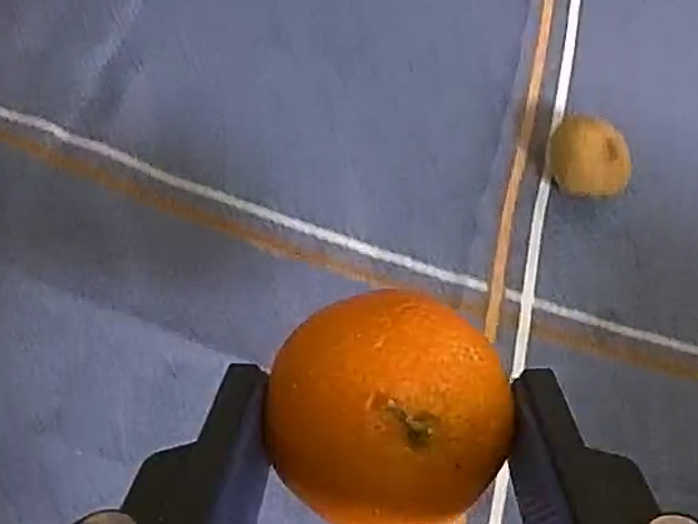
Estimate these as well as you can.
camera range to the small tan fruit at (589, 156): 21.4cm
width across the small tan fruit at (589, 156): 2.5cm
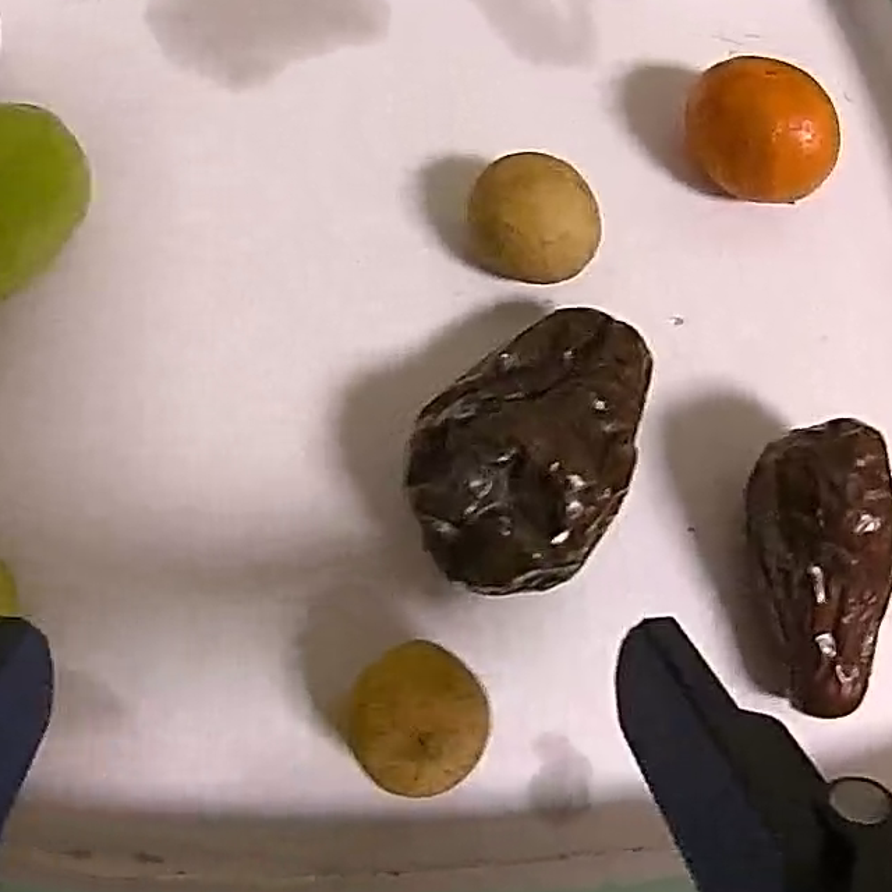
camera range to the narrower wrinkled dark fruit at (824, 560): 12.6cm
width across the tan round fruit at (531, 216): 2.6cm
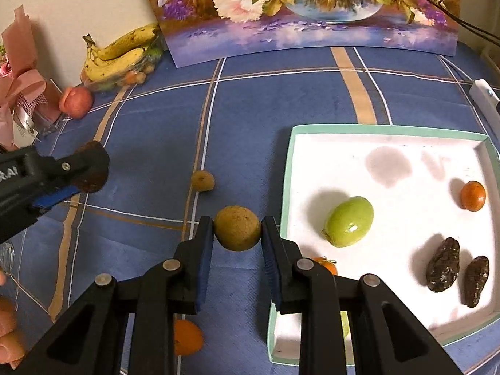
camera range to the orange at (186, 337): 15.2cm
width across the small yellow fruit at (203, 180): 2.6cm
